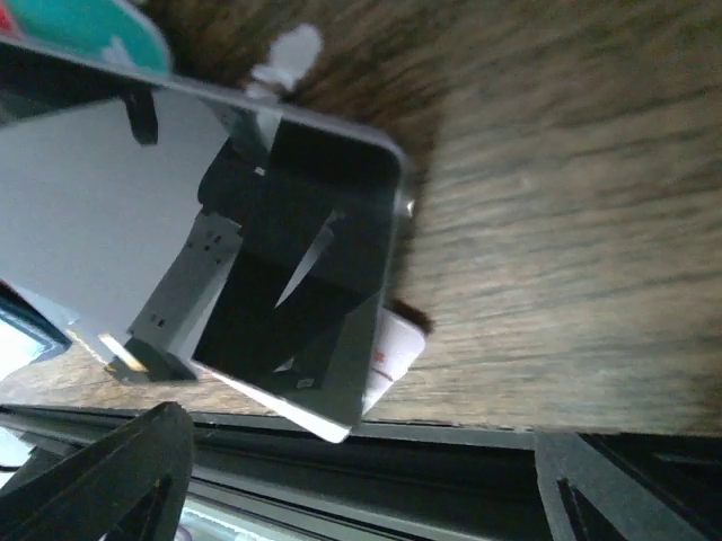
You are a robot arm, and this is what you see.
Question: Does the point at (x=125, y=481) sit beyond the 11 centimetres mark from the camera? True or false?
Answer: False

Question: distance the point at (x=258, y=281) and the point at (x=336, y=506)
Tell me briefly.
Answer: Around 10.6 centimetres, point to point.

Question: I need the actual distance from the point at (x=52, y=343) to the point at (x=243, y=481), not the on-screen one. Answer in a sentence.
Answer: It comes to 8.7 centimetres.

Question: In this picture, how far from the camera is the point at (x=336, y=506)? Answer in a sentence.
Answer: The camera is 14.0 centimetres from the point at (x=336, y=506).

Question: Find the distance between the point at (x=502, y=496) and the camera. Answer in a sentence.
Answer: I'd say 10.8 centimetres.

